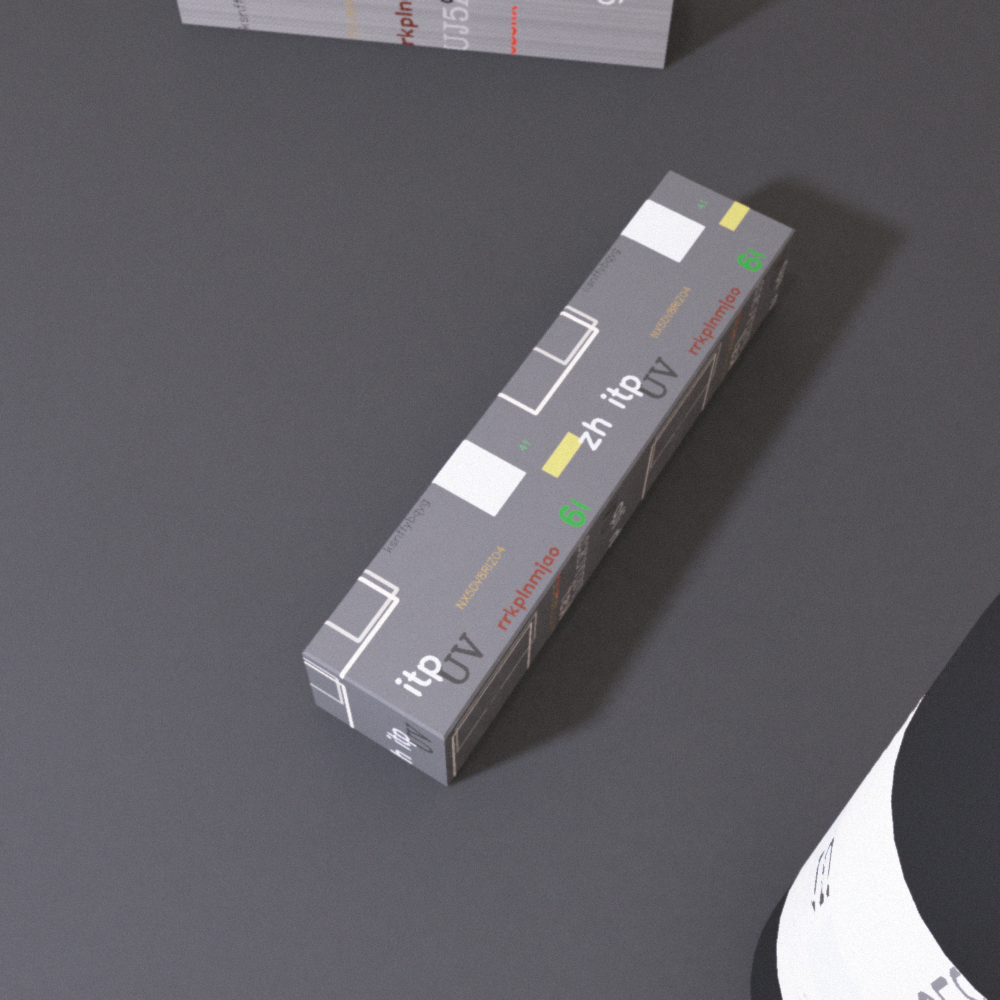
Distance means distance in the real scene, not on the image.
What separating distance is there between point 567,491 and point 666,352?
5.5cm

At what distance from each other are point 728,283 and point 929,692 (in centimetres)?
21.8

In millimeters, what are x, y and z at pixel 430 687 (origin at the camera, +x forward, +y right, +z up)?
(378, -18, -48)

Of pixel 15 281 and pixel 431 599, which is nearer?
pixel 431 599

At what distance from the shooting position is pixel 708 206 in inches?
17.95

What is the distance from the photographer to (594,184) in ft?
1.671

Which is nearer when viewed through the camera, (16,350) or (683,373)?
(683,373)

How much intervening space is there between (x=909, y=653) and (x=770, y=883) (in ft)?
0.265

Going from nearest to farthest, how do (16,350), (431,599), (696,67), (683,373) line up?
1. (431,599)
2. (683,373)
3. (16,350)
4. (696,67)

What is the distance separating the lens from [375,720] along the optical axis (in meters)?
0.393

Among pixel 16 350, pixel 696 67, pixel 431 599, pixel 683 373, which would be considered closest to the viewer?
pixel 431 599

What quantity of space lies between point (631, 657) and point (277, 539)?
0.111m

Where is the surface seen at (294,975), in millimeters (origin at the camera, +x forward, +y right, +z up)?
(380, -53, -122)

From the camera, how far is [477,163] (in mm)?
514

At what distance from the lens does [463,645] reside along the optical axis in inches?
15.11

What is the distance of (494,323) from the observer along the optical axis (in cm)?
48.0

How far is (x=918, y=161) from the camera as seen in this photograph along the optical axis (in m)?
0.516

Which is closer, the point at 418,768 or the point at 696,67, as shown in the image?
the point at 418,768

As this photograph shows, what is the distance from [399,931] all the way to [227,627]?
0.101 meters

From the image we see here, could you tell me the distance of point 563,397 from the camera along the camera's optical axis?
42.1 centimetres

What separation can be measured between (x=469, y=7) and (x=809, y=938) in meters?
0.348

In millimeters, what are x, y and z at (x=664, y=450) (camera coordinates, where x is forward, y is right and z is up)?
(441, 49, 15)

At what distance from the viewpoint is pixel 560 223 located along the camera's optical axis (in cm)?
50.1
